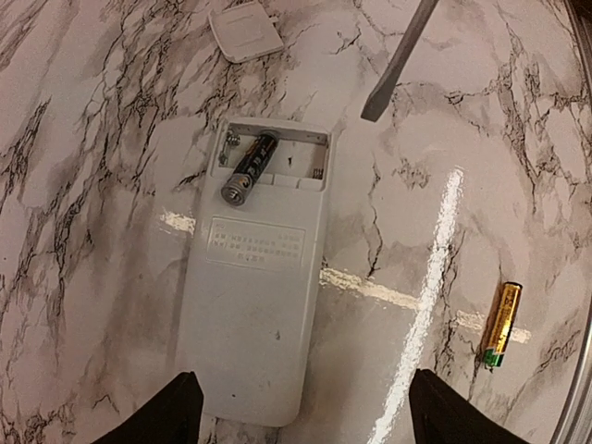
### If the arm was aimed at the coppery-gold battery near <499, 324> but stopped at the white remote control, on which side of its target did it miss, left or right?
left

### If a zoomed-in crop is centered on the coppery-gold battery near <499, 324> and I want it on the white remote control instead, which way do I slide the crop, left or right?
left

